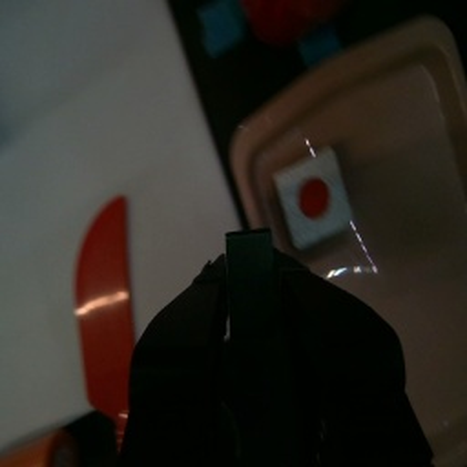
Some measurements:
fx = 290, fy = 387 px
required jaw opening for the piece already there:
4 cm
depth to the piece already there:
18 cm
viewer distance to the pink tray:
18 cm
